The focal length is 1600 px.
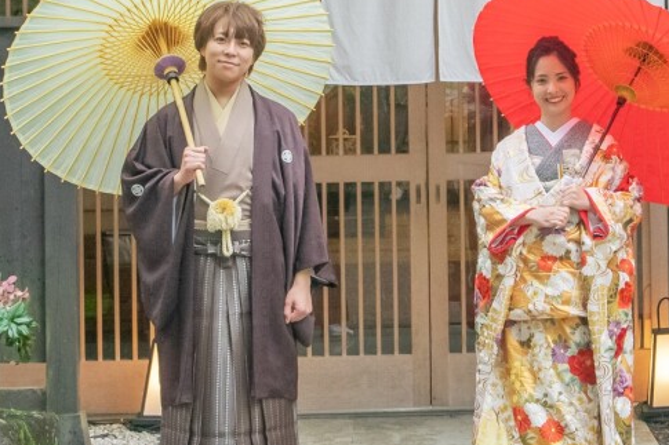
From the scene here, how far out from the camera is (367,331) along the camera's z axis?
8893mm

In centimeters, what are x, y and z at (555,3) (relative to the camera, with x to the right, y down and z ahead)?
(77, -76, 551)

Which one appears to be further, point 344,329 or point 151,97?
point 344,329

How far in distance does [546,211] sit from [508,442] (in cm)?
88

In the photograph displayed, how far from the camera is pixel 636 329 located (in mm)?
9020

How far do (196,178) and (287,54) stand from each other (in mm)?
700

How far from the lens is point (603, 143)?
18.7ft

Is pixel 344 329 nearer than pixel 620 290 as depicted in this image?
No

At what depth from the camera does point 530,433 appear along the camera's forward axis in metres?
5.82

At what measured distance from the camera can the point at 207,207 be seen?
575cm

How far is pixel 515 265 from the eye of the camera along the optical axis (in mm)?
5762

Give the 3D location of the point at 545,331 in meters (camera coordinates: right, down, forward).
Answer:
(0.76, 0.39, 5.80)

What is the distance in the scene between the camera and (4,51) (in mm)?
7669

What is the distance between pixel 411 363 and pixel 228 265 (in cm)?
328

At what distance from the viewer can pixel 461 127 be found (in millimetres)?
8772

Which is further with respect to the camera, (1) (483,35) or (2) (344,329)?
(2) (344,329)

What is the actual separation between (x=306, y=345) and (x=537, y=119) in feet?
3.93

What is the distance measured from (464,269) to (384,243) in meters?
0.47

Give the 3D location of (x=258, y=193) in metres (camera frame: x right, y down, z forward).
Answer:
(-0.27, -0.10, 5.68)

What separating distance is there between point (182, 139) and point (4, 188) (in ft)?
7.48

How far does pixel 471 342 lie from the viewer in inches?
351
